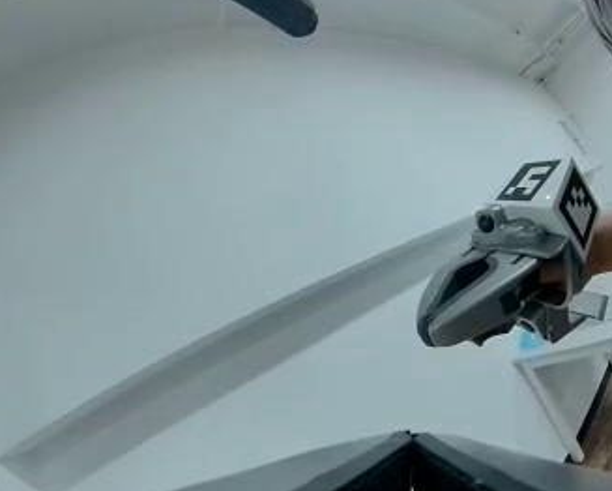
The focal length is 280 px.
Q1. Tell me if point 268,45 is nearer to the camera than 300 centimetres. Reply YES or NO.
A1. YES

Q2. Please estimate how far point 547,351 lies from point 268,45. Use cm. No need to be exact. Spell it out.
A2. one hundred ninety-six centimetres

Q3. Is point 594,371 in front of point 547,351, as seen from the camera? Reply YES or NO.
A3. NO

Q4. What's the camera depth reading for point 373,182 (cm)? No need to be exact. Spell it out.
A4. one hundred nine centimetres

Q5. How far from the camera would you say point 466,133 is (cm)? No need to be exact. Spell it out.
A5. one hundred forty-six centimetres

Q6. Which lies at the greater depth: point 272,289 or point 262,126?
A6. point 262,126

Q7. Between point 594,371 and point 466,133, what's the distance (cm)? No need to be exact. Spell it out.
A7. one hundred seventy-two centimetres

